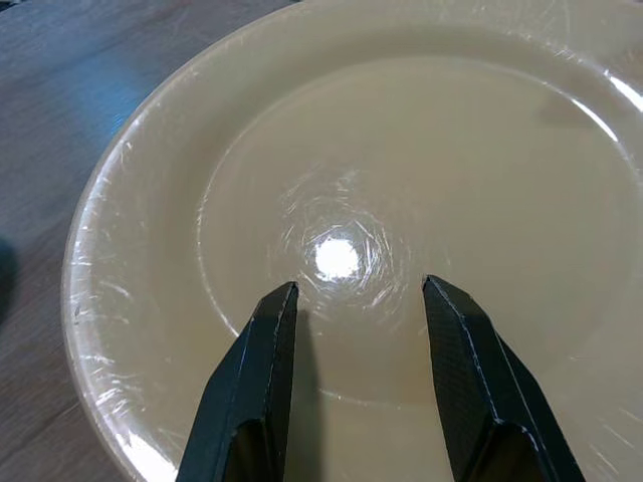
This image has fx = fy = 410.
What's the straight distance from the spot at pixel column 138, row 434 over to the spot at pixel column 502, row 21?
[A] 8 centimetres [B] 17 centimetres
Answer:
[B]
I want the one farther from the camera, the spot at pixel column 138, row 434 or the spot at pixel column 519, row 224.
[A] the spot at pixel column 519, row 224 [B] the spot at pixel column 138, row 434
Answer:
[A]
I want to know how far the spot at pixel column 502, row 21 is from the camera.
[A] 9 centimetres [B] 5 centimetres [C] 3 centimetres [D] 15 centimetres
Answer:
[D]
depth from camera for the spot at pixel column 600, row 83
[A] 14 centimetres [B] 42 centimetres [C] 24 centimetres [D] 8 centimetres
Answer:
[A]
